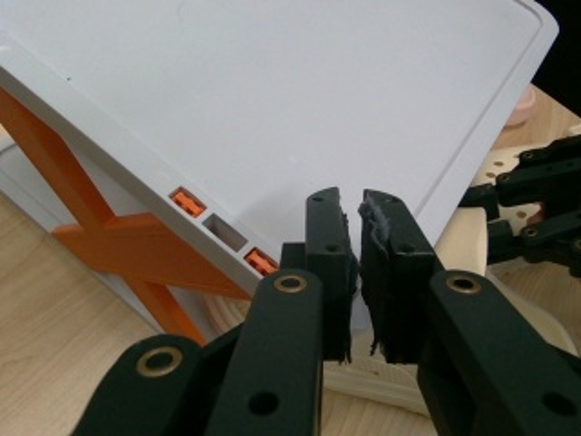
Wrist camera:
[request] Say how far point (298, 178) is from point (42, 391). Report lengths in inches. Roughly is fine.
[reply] ~8in
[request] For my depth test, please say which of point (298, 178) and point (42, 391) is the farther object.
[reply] Point (42, 391)
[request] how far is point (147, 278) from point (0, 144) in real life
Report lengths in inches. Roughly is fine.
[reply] ~8in
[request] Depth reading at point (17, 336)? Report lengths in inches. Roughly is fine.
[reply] ~9in
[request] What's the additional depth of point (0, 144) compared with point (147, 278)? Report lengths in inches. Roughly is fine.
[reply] ~4in
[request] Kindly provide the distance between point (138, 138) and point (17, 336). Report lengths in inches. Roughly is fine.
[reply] ~7in
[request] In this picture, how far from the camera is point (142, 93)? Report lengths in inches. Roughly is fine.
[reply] ~5in
